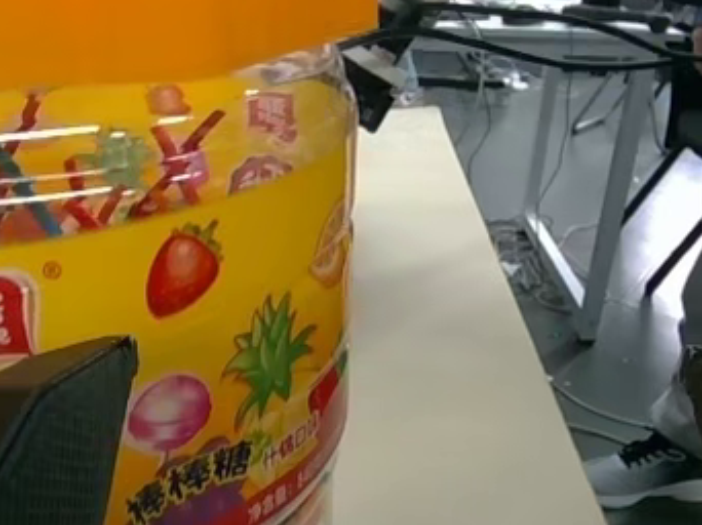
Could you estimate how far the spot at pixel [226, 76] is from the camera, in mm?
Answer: 119 mm.
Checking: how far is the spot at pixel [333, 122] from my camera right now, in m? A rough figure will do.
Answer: 0.14 m.
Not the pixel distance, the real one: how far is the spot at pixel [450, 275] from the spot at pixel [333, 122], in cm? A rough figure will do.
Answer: 33 cm.
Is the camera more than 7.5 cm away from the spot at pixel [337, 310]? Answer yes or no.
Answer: Yes.
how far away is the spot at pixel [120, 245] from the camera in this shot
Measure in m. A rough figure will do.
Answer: 0.11 m.
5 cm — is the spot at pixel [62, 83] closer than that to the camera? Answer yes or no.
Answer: No.
